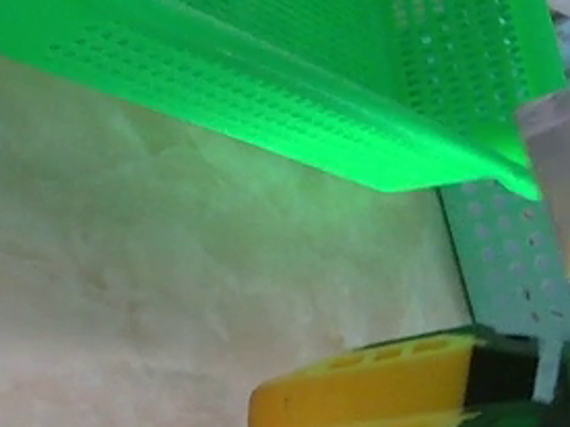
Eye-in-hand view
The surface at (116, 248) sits 0.334 m from the camera.
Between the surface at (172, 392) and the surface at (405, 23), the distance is 0.319 m.
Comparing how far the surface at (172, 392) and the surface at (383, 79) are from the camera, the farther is the surface at (383, 79).
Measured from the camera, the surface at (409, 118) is 0.344 m away.
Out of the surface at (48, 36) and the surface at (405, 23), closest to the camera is the surface at (48, 36).
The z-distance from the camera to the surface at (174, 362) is 0.338 m.
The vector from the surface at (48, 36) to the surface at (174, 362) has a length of 0.142 m.
